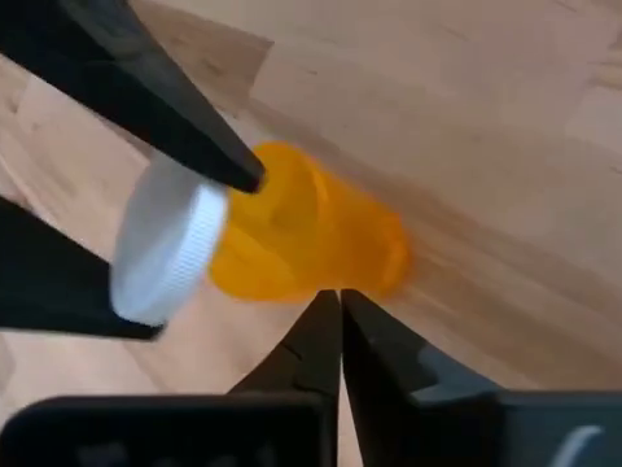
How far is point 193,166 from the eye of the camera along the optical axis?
0.09 m

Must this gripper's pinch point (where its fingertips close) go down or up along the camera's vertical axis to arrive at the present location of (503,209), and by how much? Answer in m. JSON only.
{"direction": "up", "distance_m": 0.026}

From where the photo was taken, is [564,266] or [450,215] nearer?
[564,266]

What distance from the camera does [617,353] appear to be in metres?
0.12

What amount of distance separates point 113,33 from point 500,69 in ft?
0.40

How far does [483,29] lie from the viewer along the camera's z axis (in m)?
0.15

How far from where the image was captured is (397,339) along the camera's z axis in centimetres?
7.6

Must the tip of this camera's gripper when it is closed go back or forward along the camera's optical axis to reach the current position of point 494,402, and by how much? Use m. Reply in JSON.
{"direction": "back", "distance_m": 0.073}

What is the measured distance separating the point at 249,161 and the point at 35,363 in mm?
276

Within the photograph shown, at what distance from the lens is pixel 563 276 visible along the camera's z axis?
0.13m

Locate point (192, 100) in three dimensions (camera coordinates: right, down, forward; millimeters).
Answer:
(-26, -29, 92)

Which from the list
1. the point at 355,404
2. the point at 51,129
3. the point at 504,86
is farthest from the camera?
the point at 51,129

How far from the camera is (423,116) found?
0.520ft

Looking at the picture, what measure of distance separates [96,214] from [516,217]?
244mm

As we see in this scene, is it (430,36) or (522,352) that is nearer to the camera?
(522,352)

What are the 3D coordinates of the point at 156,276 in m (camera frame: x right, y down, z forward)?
(-0.035, 0.010, 0.095)

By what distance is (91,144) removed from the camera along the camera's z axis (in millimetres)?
286

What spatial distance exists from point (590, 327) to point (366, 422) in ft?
0.27

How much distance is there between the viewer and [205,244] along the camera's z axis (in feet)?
0.31

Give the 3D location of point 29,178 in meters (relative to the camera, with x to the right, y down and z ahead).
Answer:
(-0.227, -0.044, 0.332)

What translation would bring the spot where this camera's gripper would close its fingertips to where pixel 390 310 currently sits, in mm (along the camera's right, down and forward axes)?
(20, 10, 45)

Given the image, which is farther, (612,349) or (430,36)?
(430,36)

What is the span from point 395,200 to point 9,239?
4.83 inches

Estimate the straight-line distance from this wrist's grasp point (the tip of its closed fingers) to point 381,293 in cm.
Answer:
4.8

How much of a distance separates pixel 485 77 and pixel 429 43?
27mm

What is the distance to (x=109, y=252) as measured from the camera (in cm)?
25.5

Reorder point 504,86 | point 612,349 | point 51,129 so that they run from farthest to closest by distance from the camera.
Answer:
point 51,129 > point 504,86 > point 612,349
